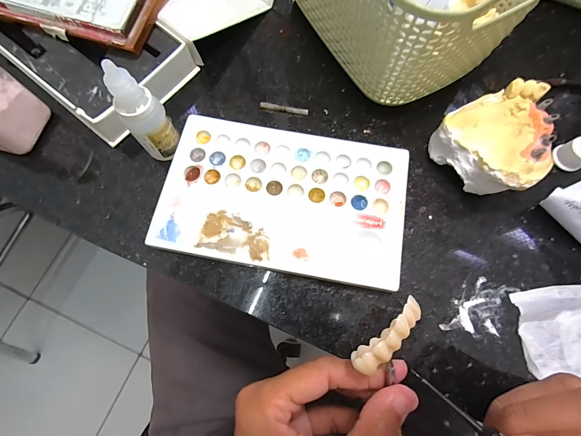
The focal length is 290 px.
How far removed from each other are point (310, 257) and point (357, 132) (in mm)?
101

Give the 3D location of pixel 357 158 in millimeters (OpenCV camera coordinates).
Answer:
(45, -40, 196)

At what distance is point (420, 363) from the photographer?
171mm

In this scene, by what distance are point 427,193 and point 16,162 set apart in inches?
11.13

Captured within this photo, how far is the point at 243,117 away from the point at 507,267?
20.5 cm

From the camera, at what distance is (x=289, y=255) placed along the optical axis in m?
0.176

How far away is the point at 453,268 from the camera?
186 millimetres

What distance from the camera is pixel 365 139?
0.213 m

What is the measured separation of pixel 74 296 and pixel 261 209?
1078 millimetres

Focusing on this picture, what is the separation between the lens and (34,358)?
33.97 inches

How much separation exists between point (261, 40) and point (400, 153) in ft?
0.476

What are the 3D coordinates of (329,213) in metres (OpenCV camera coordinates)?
(0.024, -0.003, 0.185)

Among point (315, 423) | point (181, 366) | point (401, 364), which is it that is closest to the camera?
point (401, 364)

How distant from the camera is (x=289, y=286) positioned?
182 millimetres

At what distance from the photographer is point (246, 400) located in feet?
0.507

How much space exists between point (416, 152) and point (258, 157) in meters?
0.112

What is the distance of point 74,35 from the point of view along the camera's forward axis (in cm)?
19.8

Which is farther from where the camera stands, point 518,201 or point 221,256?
point 518,201

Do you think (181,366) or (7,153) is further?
(181,366)

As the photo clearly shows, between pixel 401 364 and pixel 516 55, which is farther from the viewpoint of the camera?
pixel 516 55

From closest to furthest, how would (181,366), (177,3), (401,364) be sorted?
(401,364) < (177,3) < (181,366)

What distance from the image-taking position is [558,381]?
12.4cm

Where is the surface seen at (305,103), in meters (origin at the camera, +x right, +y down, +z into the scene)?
(0.011, -0.086, 0.220)
